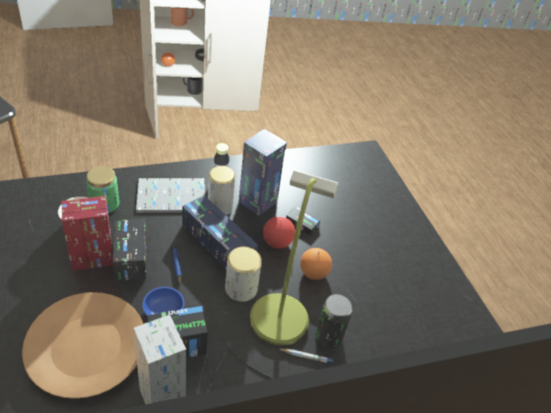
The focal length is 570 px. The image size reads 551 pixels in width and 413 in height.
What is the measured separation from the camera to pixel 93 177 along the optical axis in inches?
54.26

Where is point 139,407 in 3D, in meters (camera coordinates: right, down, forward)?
(-0.154, 0.227, 0.643)

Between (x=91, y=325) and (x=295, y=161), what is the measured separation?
756 mm

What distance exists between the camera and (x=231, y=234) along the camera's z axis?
135.2 centimetres

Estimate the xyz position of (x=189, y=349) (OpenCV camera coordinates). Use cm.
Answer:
(-17.6, 29.0, 116.3)

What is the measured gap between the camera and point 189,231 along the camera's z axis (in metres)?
1.43

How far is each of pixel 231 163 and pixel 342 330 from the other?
63.9 cm

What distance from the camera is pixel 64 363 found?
113.8 centimetres

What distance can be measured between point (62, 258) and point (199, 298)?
34.5 cm

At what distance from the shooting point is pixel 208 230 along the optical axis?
4.435ft

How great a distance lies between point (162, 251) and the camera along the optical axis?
54.24 inches

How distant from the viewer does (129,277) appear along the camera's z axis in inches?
51.22

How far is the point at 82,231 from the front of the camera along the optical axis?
122.6cm

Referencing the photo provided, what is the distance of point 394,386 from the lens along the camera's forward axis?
75.3cm

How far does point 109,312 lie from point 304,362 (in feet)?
1.42

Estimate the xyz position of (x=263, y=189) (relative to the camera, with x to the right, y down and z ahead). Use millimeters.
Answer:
(-31, -42, 1438)
